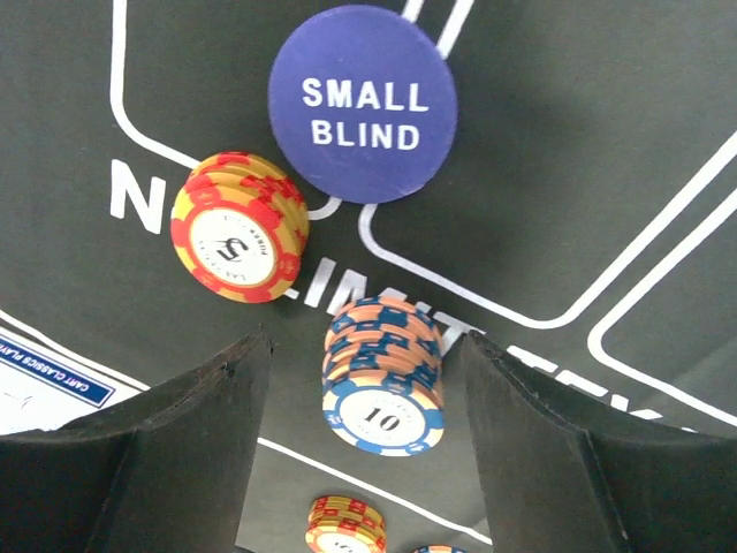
Question: The spot at pixel (98, 273) or the blue SMALL BLIND disc at (363, 104), which one's closer? Answer in a sentence.
Answer: Between the blue SMALL BLIND disc at (363, 104) and the spot at pixel (98, 273), the lens is nearest to the blue SMALL BLIND disc at (363, 104).

Question: How far from the camera would you say the spot at pixel (708, 421) is in millimeters? Answer in a sentence.
Answer: Measured from the camera, the spot at pixel (708, 421) is 148 mm away.

Question: Roughly how much farther back than the spot at pixel (601, 50) is the spot at pixel (450, 328) in millimeters? Answer in a sentence.
Answer: How much farther the spot at pixel (450, 328) is than the spot at pixel (601, 50) from the camera: 53 mm.

Question: Report the depth value at the spot at pixel (76, 39). Measure in millimeters. Answer in a sentence.
Answer: From the lens, the spot at pixel (76, 39) is about 121 mm away.

